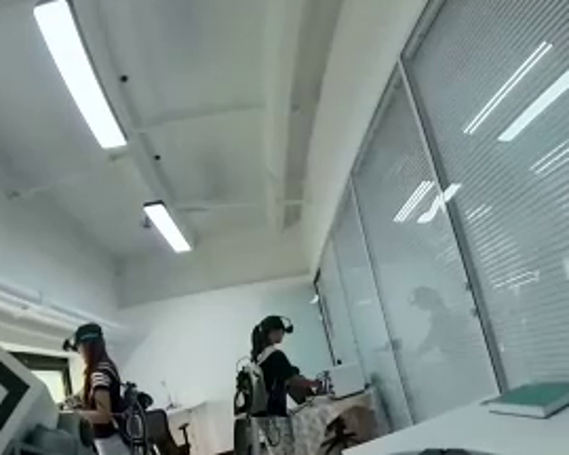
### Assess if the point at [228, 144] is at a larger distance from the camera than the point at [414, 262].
Yep.

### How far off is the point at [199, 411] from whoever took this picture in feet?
14.1

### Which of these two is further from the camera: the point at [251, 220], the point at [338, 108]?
point at [251, 220]

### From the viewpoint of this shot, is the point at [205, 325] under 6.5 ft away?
Nope.

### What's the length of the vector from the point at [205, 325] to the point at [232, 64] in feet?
11.0

